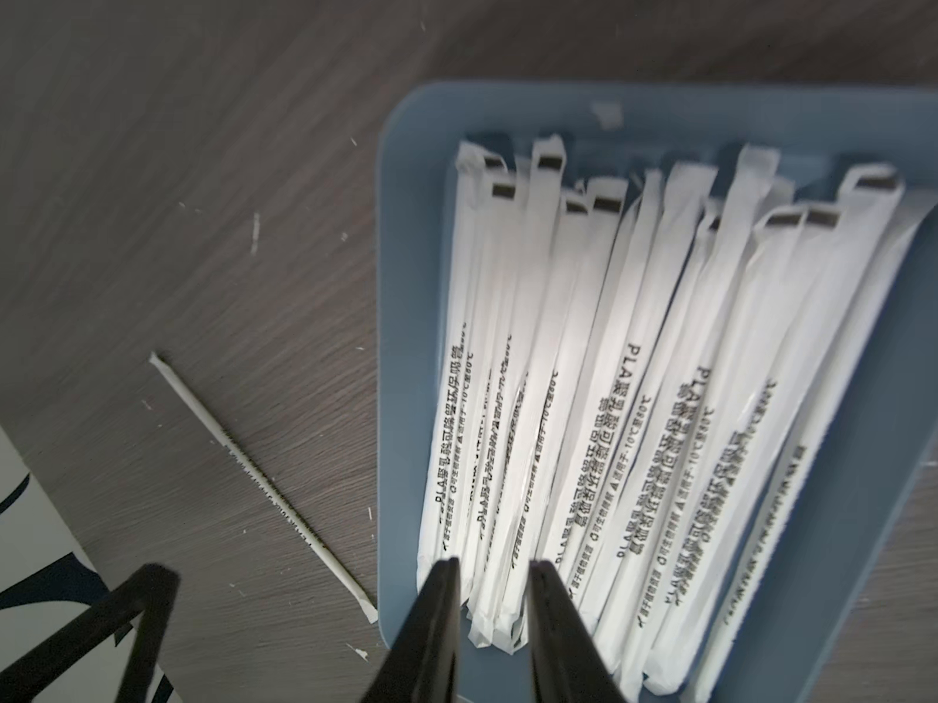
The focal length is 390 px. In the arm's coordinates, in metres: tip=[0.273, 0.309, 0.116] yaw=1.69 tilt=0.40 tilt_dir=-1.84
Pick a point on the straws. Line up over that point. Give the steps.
Straws: pixel (659, 395)
Going straight down, the gripper lands at: (584, 409)
Offset right in the image: about 0.031 m
Offset up in the image: about 0.011 m
Image right, in the arm's axes = (cos(yaw), sin(yaw)) = (cos(1.69), sin(1.69)) = (-0.119, 0.993)
Image up, in the arm's axes = (-sin(yaw), cos(yaw)) = (-0.993, -0.119)
Move = offset right * image right + offset up * image up = 0.031 * (-0.119, 0.993) + 0.011 * (-0.993, -0.119) = (-0.015, 0.029) m
New position = tip + move = (0.273, 0.309) + (-0.015, 0.029) = (0.258, 0.338) m
Length of the move = sqrt((-0.015)^2 + 0.029^2) = 0.033 m
Lined up before moving (within 0.02 m)? 0.033 >= 0.02, so no
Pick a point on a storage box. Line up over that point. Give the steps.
Storage box: pixel (409, 304)
Going straight down, the gripper lands at: (584, 409)
Offset right in the image: about -0.072 m
Offset up in the image: about 0.044 m
Image right, in the arm's axes = (cos(yaw), sin(yaw)) = (cos(1.69), sin(1.69)) = (-0.119, 0.993)
Image up, in the arm's axes = (-sin(yaw), cos(yaw)) = (-0.993, -0.119)
Move = offset right * image right + offset up * image up = -0.072 * (-0.119, 0.993) + 0.044 * (-0.993, -0.119) = (-0.035, -0.077) m
New position = tip + move = (0.273, 0.309) + (-0.035, -0.077) = (0.238, 0.232) m
Length of the move = sqrt((-0.035)^2 + (-0.077)^2) = 0.085 m
Lined up before moving (within 0.02 m)? 0.085 >= 0.02, so no
